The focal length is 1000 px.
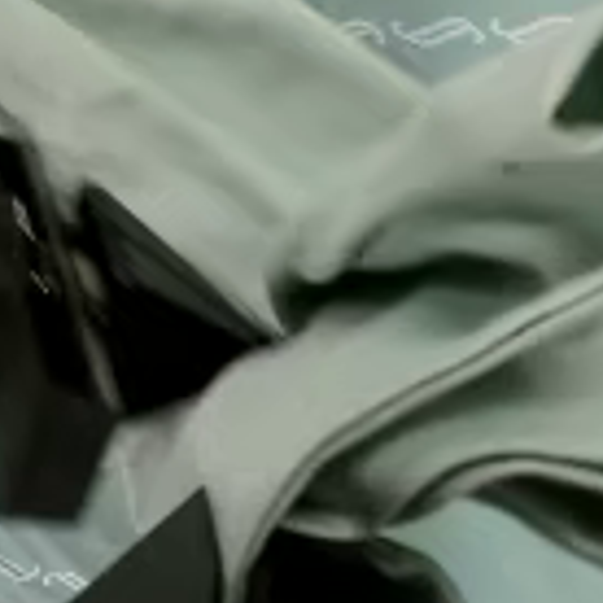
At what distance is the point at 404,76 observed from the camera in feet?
1.209

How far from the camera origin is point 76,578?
437 mm

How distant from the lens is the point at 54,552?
1.443 ft

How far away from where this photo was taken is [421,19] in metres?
0.365

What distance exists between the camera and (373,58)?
1.211 ft

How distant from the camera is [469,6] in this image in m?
0.359

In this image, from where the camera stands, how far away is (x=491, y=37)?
0.358m
